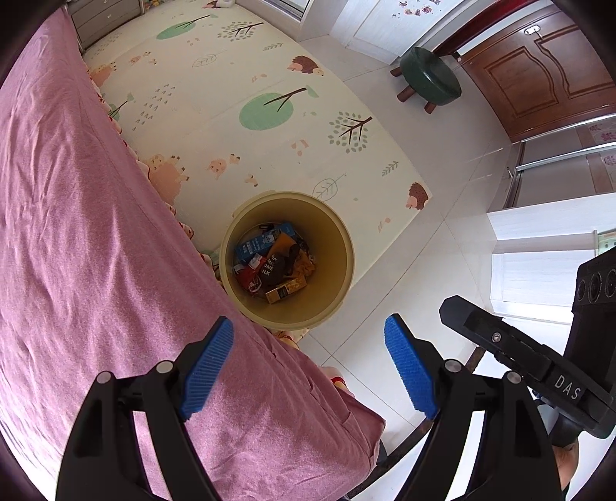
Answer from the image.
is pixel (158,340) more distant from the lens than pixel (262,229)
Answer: No.
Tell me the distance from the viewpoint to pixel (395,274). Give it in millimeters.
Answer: 891 mm.
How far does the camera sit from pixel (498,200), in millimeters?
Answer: 1115 mm.
